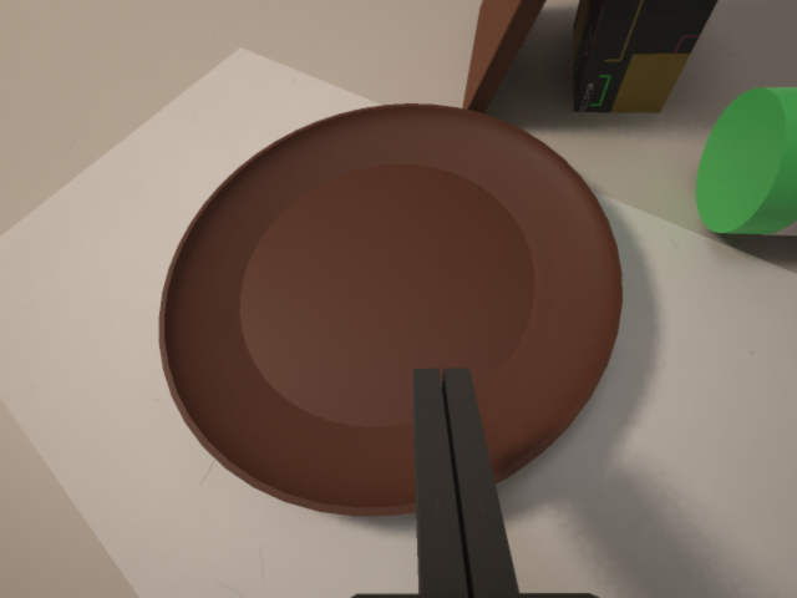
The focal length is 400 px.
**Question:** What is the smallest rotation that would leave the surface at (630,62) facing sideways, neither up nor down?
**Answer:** approx. 0°

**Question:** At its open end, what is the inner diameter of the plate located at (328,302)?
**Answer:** approx. 19 cm

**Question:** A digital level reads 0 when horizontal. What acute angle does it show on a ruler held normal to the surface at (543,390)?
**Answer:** approx. 65°

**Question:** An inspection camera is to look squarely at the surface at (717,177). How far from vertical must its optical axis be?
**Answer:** approx. 90°

